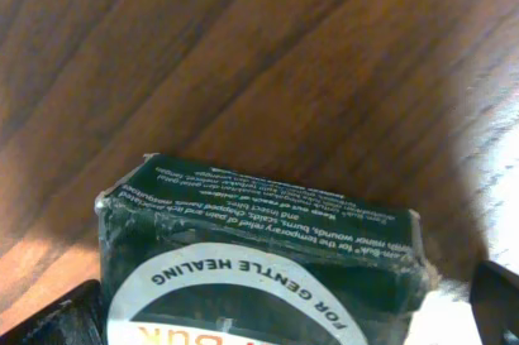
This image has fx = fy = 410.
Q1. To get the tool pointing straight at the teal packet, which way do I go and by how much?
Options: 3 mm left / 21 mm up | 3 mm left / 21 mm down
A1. 3 mm left / 21 mm up

